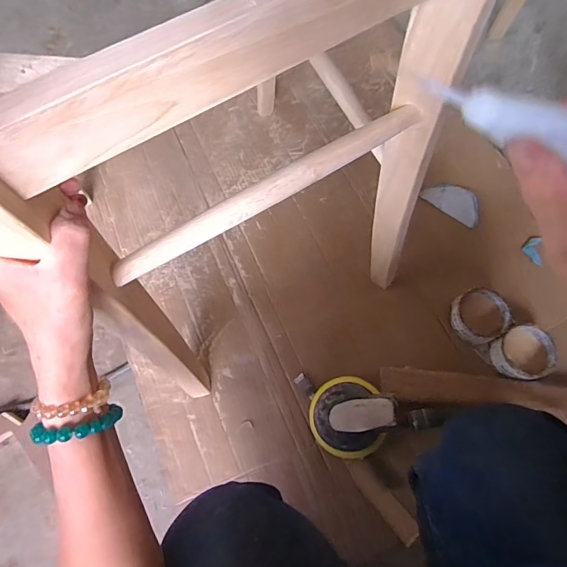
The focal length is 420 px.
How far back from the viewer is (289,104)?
88.8 cm

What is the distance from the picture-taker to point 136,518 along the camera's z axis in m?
0.317

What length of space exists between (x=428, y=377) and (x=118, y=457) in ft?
1.586

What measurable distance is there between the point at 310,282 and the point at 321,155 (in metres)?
0.398

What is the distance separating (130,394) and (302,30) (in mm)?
621

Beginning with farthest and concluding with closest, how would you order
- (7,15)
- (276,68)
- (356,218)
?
(7,15) > (356,218) > (276,68)

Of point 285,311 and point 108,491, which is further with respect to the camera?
point 285,311

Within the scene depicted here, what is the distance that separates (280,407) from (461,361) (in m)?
0.307

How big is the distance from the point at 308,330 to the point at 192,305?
206 millimetres

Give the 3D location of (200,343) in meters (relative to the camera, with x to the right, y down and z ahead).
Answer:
(-0.140, 0.101, 0.714)

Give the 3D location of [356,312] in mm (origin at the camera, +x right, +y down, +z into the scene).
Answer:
(127, 51, 737)

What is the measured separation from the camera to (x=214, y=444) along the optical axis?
0.655 meters

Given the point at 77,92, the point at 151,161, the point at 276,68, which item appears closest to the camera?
the point at 77,92

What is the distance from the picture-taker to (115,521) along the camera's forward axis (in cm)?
29.8

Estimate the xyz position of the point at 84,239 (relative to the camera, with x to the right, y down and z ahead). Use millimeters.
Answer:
(-120, -27, 255)

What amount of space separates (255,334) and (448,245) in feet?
1.156

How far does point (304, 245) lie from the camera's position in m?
0.783

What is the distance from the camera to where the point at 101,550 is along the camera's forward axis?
0.946 ft

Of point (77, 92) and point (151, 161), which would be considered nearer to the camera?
point (77, 92)

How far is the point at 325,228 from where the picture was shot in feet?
2.592

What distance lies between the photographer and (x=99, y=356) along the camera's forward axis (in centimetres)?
70.2

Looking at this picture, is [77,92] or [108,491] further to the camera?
[108,491]

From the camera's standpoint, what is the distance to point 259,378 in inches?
27.09
